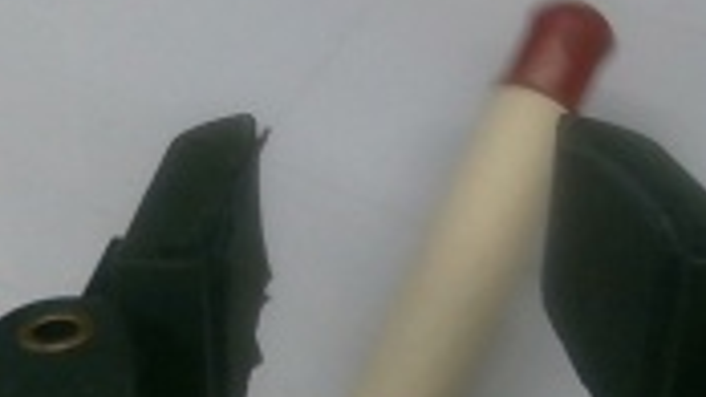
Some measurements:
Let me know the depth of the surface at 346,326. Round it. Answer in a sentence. In this image, the depth of the surface at 346,326 is roughly 22 cm.
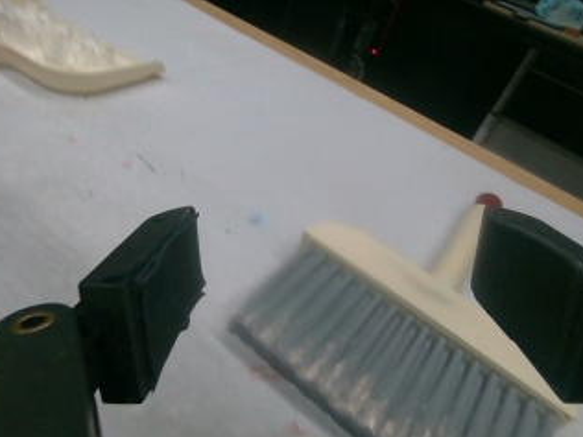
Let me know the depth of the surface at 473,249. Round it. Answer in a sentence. In this image, the depth of the surface at 473,249 is roughly 27 cm.
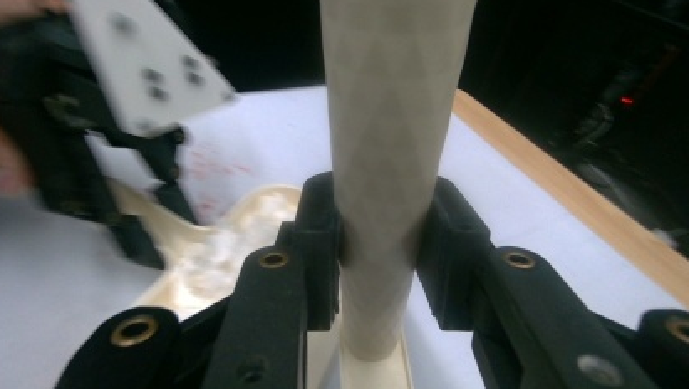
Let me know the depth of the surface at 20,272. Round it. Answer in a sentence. In this image, the depth of the surface at 20,272 is roughly 22 cm.
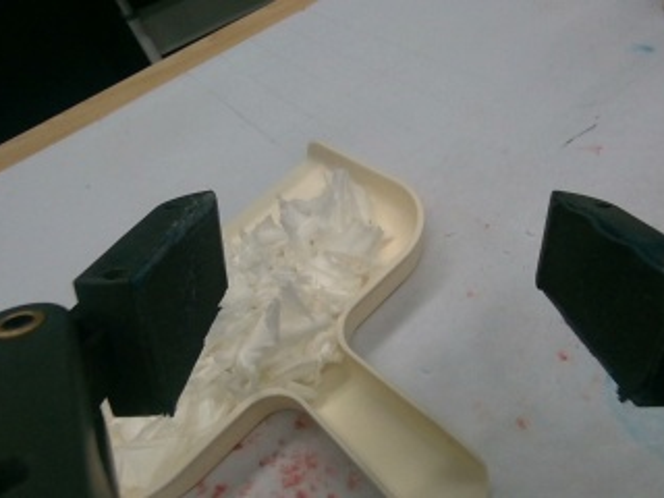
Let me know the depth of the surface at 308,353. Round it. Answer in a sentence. In this image, the depth of the surface at 308,353 is roughly 17 cm.
